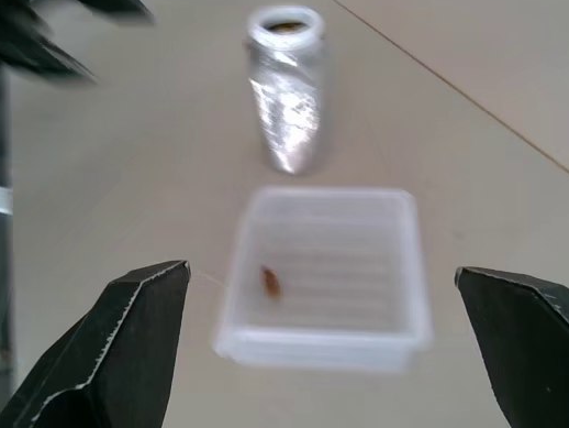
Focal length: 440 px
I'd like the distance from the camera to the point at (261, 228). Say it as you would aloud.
thirty centimetres

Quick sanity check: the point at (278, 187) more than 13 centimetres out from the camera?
yes

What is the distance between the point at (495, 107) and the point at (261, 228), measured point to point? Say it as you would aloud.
twenty-four centimetres

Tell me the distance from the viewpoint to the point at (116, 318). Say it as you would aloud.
seven centimetres

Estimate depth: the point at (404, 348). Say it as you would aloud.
twenty-three centimetres

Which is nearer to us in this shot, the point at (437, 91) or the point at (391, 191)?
the point at (391, 191)

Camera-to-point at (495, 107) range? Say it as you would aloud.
thirty-eight centimetres

